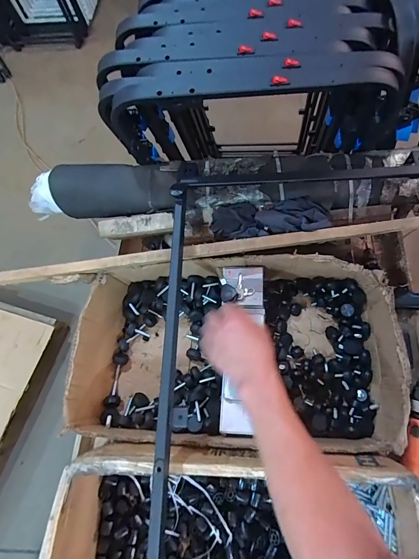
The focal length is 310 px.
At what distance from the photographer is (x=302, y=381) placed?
2.131 feet

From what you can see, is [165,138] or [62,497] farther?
[165,138]

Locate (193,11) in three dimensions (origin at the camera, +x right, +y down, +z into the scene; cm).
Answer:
(-2.9, -50.0, 53.4)

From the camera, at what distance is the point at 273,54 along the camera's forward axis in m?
0.459

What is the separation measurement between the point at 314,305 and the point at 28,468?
1.392 metres

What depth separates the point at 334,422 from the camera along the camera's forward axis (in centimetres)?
60.3

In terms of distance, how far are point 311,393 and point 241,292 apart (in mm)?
249

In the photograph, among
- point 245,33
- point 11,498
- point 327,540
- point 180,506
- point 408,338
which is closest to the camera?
point 327,540

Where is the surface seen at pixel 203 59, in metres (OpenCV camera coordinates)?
(-0.009, -0.367, 0.482)

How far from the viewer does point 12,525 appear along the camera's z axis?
136.4cm

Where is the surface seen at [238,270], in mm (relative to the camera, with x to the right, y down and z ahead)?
(63, -23, 640)

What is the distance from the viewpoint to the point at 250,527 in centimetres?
59.3

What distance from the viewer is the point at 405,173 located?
51.6 centimetres

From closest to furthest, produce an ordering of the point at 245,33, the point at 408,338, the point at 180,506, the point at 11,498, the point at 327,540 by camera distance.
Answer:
the point at 327,540 < the point at 245,33 < the point at 180,506 < the point at 408,338 < the point at 11,498

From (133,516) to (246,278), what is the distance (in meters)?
0.464

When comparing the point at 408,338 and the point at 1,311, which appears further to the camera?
the point at 1,311

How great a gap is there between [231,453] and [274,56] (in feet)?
2.091

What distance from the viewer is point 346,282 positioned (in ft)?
2.135

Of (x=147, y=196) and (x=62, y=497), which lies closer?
(x=62, y=497)

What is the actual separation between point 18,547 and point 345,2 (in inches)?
75.77

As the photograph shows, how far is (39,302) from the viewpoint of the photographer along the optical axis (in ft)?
5.117

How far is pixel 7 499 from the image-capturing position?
4.526 ft

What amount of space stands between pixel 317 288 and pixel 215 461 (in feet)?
1.220
